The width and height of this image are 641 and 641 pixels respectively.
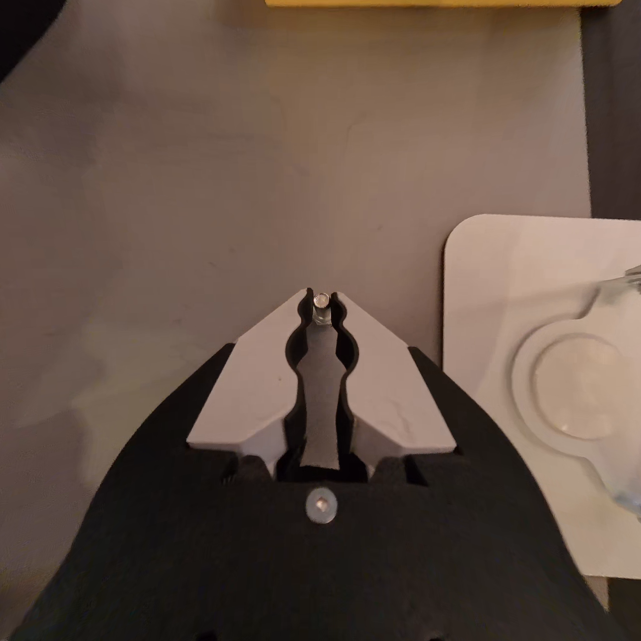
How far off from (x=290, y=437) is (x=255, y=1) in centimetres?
31.5

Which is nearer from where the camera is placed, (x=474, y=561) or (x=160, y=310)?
(x=474, y=561)

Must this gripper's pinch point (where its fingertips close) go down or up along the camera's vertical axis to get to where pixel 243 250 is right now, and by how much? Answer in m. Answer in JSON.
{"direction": "up", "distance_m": 0.035}

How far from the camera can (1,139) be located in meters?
0.200

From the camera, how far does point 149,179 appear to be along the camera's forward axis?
19.7cm

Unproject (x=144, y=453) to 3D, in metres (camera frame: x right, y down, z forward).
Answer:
(-0.040, 0.030, 0.062)

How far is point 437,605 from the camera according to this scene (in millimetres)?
39

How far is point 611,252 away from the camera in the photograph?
0.184 m

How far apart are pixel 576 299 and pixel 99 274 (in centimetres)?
32.9

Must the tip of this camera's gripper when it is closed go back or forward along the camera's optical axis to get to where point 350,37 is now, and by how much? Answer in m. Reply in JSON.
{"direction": "forward", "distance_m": 0.053}

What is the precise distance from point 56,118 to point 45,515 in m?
0.281

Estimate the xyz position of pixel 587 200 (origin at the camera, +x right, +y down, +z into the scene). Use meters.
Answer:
(0.190, -0.085, 0.191)

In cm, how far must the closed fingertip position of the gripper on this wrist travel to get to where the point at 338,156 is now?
11.6

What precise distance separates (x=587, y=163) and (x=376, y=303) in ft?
0.604

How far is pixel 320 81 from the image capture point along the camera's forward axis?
0.203m

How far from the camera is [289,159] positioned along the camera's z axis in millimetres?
198

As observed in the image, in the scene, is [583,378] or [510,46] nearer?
[583,378]

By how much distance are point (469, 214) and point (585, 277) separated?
0.087 m

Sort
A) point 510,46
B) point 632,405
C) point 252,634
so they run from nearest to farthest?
1. point 252,634
2. point 632,405
3. point 510,46

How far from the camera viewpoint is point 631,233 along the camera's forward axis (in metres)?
0.184

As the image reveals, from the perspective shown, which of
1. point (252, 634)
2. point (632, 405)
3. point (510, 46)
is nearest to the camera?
point (252, 634)

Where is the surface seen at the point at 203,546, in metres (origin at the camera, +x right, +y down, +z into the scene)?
(-0.019, 0.037, 0.044)

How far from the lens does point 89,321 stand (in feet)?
0.615

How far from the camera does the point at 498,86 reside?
0.201 meters

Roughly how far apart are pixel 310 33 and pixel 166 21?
113 mm

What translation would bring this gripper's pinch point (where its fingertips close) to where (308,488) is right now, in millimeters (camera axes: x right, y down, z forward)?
(-3, 47, -101)
